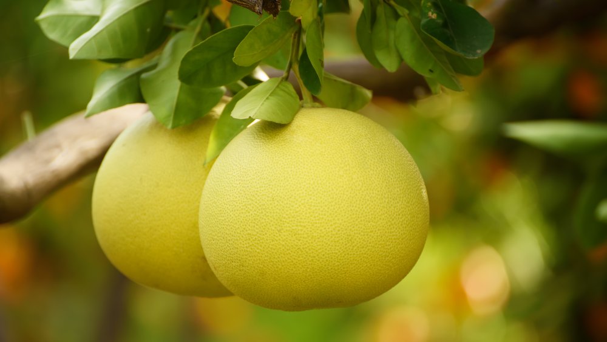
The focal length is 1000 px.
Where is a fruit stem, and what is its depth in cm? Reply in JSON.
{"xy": [296, 66], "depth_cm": 74.0}
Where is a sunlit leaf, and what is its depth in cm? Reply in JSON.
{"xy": [175, 92], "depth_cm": 76.2}
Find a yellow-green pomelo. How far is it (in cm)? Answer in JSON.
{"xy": [314, 212], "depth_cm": 65.4}
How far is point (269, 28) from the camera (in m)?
0.69
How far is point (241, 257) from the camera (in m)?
0.67
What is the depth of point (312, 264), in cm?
65.7
